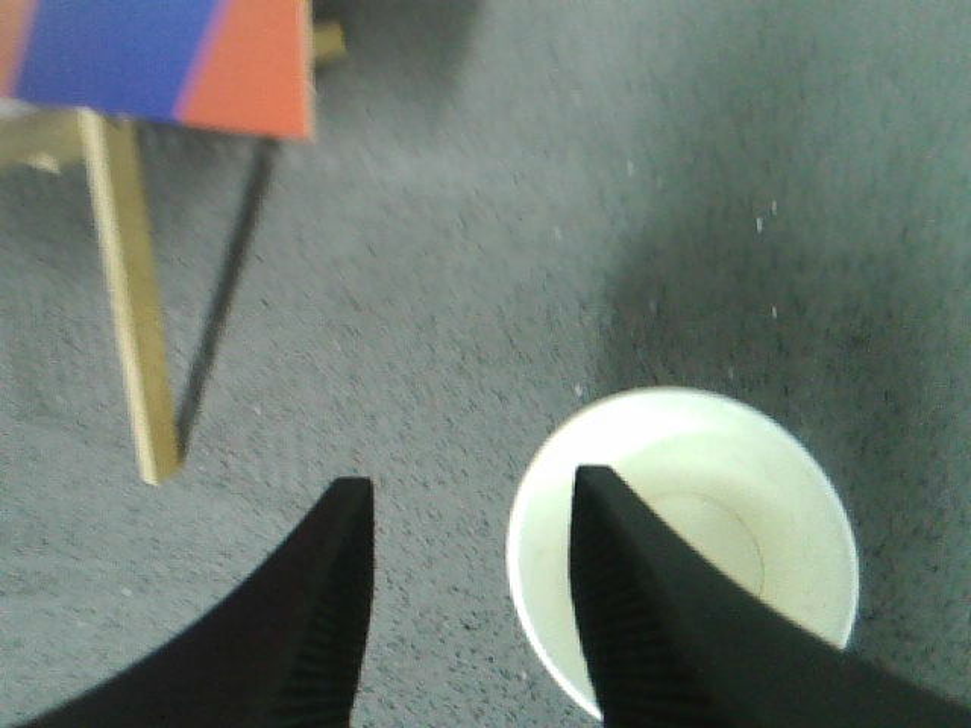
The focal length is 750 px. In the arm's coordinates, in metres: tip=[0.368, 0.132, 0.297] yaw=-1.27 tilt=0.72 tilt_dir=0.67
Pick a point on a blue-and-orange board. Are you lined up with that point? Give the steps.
Blue-and-orange board: pixel (153, 62)
Going straight down, the gripper lands at: (564, 534)
Gap right in the picture ≈ -0.142 m
Gap up in the picture ≈ 0.167 m
Picture right, in the arm's axes = (cos(yaw), sin(yaw)) = (cos(-1.27), sin(-1.27)) = (0.296, -0.955)
Picture up, in the arm's axes = (-sin(yaw), cos(yaw)) = (0.955, 0.296)
Move = gap right × picture right + gap up × picture up = -0.142 × (0.296, -0.955) + 0.167 × (0.955, 0.296) = (0.117, 0.185) m
Target = tip + move = (0.368, 0.132) + (0.117, 0.185) = (0.485, 0.317) m
Length of the move = √(0.117² + 0.185²) = 0.219 m
Lined up (within 0.02 m)? 0.219 ≥ 0.02, so no
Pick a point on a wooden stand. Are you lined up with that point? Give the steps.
Wooden stand: pixel (129, 304)
Going straight down, the gripper lands at: (564, 534)
Gap right in the picture ≈ -0.200 m
Gap up in the picture ≈ 0.102 m
Picture right, in the arm's axes = (cos(yaw), sin(yaw)) = (cos(-1.27), sin(-1.27)) = (0.296, -0.955)
Picture up, in the arm's axes = (-sin(yaw), cos(yaw)) = (0.955, 0.296)
Move = gap right × picture right + gap up × picture up = -0.200 × (0.296, -0.955) + 0.102 × (0.955, 0.296) = (0.038, 0.221) m
Target = tip + move = (0.368, 0.132) + (0.038, 0.221) = (0.406, 0.353) m
Length of the move = √(0.038² + 0.221²) = 0.224 m
Lined up (within 0.02 m)? 0.224 ≥ 0.02, so no
